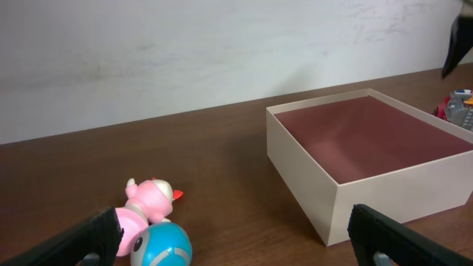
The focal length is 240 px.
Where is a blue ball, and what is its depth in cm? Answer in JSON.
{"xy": [161, 247], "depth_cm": 22.1}
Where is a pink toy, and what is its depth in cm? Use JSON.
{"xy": [151, 196], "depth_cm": 30.4}
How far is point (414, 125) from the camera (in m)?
0.33
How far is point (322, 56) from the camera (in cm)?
64.6
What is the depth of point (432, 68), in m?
0.75
